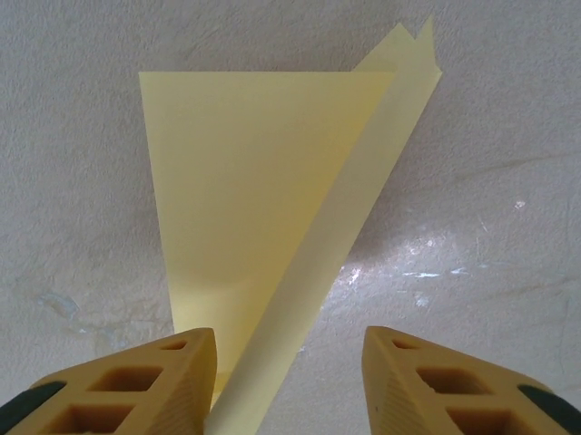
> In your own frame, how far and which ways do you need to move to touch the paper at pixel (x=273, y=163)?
0.6 centimeters to the left / 3.8 centimeters up / 3.4 centimeters forward
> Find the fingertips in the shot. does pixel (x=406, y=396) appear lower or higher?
lower
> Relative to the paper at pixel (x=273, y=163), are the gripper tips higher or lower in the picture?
lower
